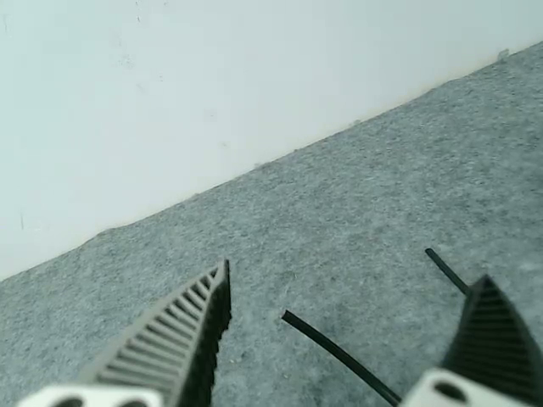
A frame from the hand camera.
Point (289, 68) appears at a camera distance of 0.395 m.
Along the camera's viewing axis, point (261, 232) is 0.346 m out.
Point (232, 122) sits 0.410 m from the camera.
Point (530, 75) has a depth from the camera of 0.396 m.
The distance of point (214, 344) from point (530, 75) is about 0.444 m.
Point (534, 259) has a depth from the camera of 0.241 m.
